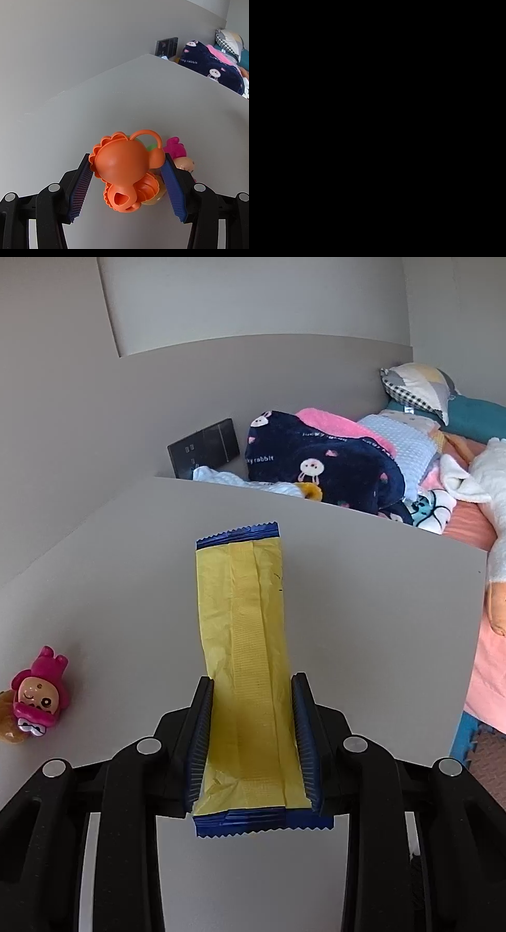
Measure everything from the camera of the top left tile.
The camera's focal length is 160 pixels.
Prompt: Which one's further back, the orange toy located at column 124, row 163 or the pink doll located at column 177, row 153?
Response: the pink doll

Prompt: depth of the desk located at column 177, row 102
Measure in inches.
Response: 11 in

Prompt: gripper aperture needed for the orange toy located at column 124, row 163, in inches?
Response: 2 in

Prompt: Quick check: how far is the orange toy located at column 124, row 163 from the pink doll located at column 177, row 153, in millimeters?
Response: 91 mm

